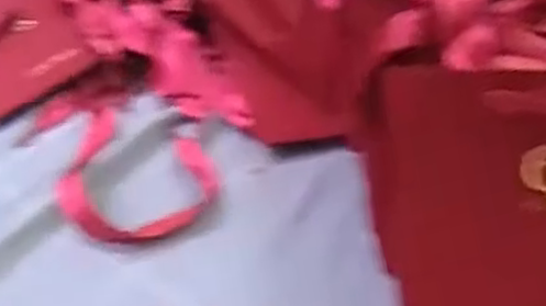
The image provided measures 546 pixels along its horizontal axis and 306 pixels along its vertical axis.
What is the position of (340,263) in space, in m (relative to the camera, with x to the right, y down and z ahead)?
(0.035, 0.061, 0.445)

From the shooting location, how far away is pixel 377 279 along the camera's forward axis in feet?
1.426

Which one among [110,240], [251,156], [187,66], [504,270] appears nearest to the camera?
[504,270]

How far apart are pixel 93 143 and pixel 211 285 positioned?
15.3 cm

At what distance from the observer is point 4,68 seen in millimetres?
573

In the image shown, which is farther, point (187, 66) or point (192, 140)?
point (187, 66)

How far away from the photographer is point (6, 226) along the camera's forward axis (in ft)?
1.537

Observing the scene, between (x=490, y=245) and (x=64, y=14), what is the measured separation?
364mm

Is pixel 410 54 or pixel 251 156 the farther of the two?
pixel 251 156

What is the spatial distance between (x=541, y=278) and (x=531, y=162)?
0.181 feet

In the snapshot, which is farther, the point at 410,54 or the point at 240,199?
the point at 240,199

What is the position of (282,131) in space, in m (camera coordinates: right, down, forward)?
(0.005, -0.014, 0.534)

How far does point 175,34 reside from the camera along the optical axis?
0.593m

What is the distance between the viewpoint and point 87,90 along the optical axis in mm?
564

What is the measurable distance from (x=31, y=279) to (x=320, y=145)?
0.200 metres

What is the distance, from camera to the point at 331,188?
19.21 inches

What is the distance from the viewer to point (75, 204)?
0.453 m

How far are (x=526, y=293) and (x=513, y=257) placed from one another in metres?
0.018

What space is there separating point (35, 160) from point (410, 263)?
25.6 cm

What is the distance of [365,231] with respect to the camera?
0.462 m

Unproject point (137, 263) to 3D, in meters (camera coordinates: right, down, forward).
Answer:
(-0.076, 0.063, 0.444)

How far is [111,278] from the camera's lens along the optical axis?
0.433m

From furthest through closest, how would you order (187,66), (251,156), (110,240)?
(187,66) > (251,156) > (110,240)
